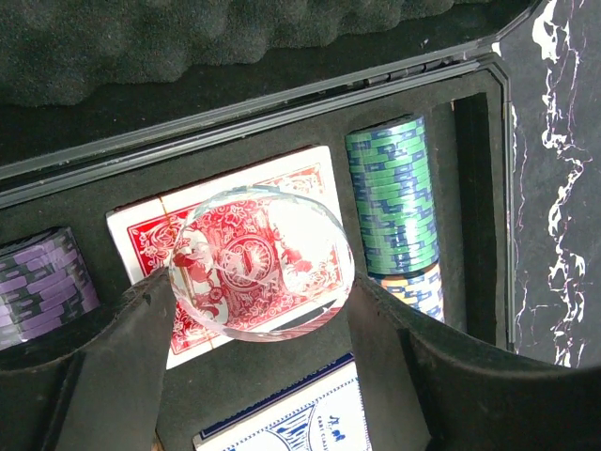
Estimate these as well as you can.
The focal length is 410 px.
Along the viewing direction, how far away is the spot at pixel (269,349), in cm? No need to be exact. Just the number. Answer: 18
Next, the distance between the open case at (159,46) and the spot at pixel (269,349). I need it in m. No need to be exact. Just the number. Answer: 0.13
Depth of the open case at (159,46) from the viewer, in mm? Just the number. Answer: 129
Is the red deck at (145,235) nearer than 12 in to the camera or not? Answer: Yes
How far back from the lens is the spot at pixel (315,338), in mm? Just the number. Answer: 193
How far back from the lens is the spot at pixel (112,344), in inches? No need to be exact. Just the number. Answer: 3
